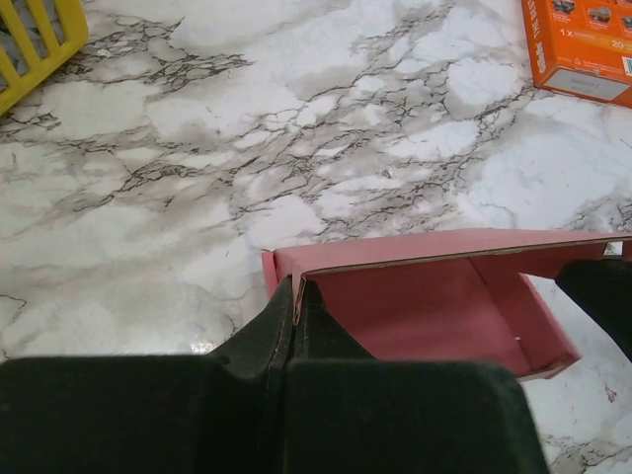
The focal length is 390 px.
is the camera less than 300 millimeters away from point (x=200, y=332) yes
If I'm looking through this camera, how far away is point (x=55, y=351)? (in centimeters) 18.0 centimeters
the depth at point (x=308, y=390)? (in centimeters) 3.1 centimeters
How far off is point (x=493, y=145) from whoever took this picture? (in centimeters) 27.0 centimeters
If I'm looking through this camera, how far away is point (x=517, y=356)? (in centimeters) 20.2 centimeters
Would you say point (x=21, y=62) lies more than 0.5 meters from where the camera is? no
